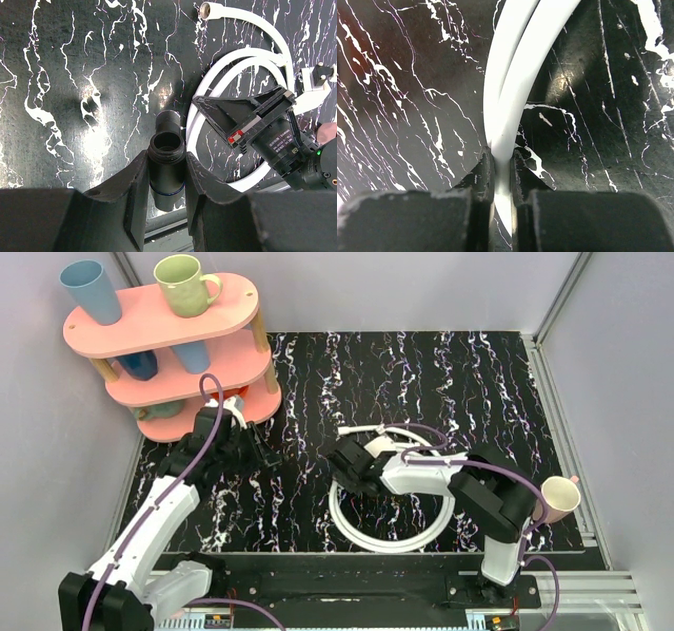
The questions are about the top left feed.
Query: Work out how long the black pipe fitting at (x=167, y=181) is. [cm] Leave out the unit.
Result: 7.7
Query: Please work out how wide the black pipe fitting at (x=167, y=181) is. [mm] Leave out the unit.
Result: 22
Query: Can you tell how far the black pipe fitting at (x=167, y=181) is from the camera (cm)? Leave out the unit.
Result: 12.9
